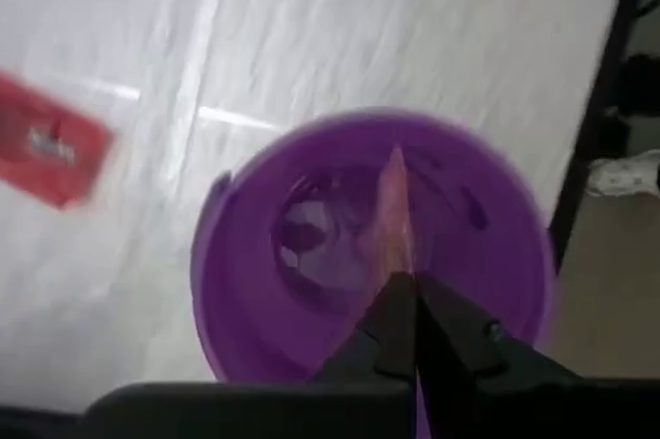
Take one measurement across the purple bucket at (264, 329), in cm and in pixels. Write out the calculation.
Real size ≈ 13.8 cm
Edge pixels: (192, 269), (538, 211)
Size in the image = sqrt((538 - 192)^2 + (269 - 211)^2) = 351 px
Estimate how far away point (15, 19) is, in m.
0.236
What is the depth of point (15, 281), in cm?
25.6
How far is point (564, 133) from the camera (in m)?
0.300
